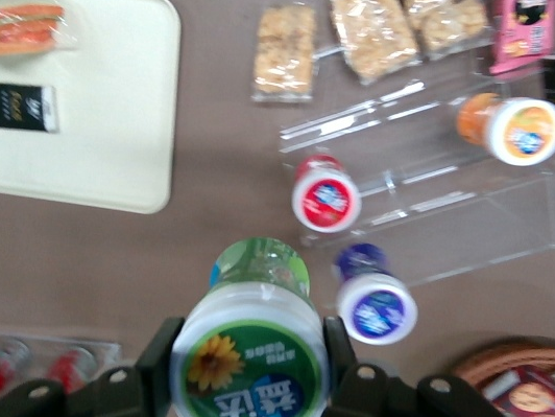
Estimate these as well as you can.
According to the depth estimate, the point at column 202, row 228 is 54.2 centimeters from the camera.
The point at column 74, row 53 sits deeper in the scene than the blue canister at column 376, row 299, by 16.7 centimeters.
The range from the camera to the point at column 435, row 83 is 46.5 centimeters.
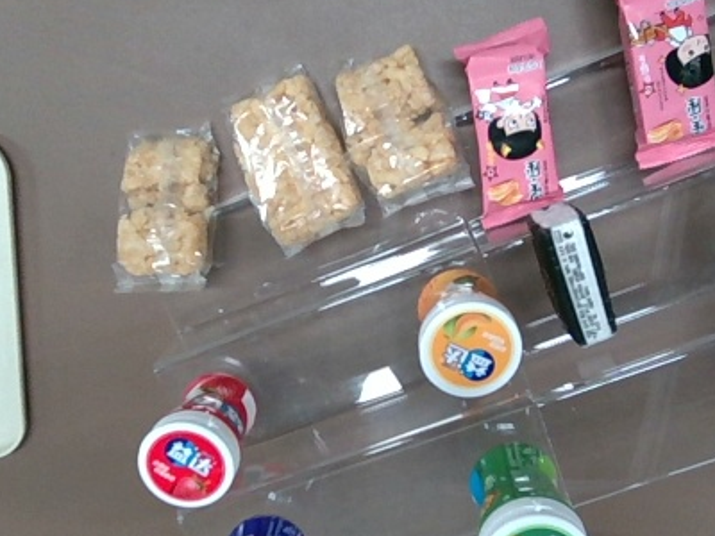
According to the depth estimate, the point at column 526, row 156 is 44.0 centimeters from the camera.
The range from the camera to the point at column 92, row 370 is 56.0 centimeters.
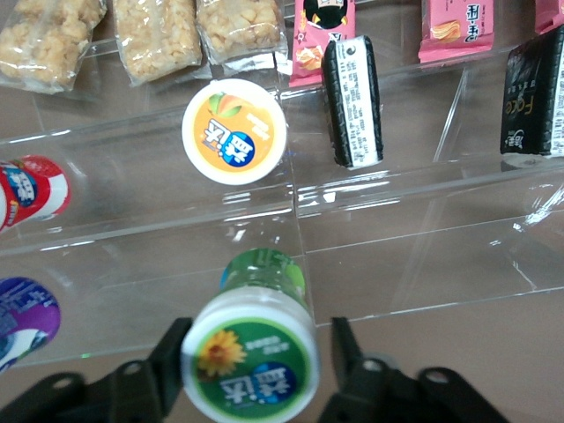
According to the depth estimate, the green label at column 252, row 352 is 12.6 centimeters from the camera.
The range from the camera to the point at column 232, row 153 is 17.7 centimeters.
